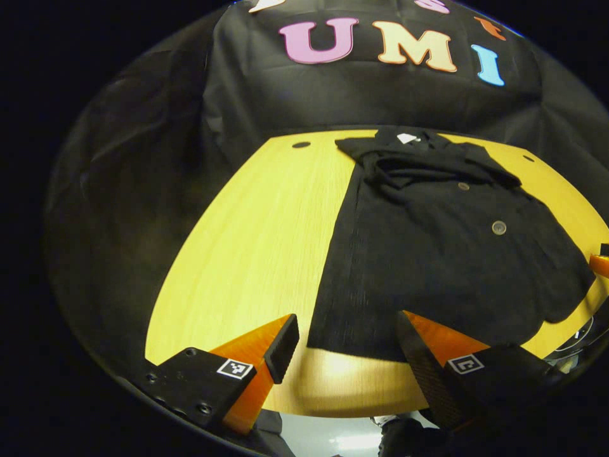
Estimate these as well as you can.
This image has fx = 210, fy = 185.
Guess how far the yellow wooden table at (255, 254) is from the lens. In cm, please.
24
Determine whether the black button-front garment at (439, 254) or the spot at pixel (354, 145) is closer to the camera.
black button-front garment at (439, 254)
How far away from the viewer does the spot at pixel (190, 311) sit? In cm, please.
19
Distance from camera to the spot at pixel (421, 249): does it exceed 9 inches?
Nope.
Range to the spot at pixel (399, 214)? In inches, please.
9
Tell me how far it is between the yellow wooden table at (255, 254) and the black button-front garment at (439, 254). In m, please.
0.21
